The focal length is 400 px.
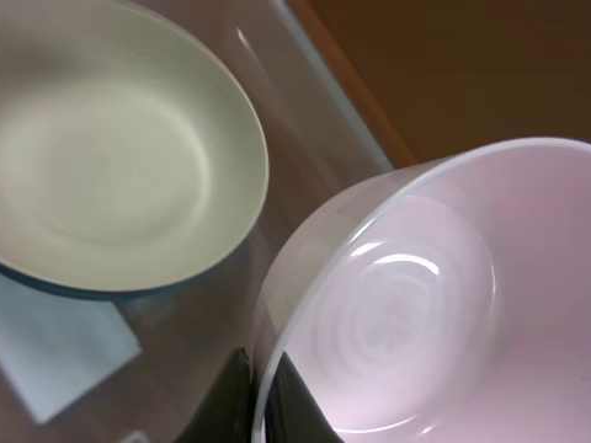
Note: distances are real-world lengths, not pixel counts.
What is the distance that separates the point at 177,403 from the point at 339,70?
40.5 cm

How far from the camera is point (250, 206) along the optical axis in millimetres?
276

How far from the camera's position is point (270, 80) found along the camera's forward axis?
423 millimetres

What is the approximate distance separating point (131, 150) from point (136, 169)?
0.015m

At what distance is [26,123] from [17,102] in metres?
0.013

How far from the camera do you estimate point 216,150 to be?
11.79 inches

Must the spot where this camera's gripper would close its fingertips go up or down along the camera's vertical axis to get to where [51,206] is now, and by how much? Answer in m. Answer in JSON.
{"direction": "up", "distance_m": 0.044}

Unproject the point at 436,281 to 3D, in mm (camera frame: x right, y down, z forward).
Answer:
(44, 19, 128)

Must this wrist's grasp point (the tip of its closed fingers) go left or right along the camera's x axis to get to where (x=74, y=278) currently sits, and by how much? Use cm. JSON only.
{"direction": "left", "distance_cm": 12.2}

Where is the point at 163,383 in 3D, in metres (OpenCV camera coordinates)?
(-0.091, 0.111, 0.266)

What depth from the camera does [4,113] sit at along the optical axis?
9.09 inches

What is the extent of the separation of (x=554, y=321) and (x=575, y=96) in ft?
1.139

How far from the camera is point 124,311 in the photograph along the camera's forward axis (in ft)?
0.876

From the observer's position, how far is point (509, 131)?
17.09 inches

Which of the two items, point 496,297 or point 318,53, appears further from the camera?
point 318,53

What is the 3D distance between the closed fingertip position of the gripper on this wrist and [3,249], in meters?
0.190

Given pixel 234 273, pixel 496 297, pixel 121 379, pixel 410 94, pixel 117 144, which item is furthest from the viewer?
pixel 410 94

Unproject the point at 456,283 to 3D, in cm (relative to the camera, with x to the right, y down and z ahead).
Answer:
(5.0, 2.0, 13.0)

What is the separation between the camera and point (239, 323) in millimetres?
311

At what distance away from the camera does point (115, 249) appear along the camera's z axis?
0.821 feet

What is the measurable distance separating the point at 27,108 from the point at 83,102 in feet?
0.118

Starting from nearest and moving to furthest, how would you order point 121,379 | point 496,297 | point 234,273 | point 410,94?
point 496,297, point 121,379, point 234,273, point 410,94

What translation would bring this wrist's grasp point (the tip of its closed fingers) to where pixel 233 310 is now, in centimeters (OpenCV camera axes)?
(-4.2, 3.6, 21.8)

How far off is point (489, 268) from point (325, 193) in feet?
0.937

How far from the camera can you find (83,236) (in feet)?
0.793

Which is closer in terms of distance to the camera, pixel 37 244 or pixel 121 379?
pixel 37 244

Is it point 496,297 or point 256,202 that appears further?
point 256,202
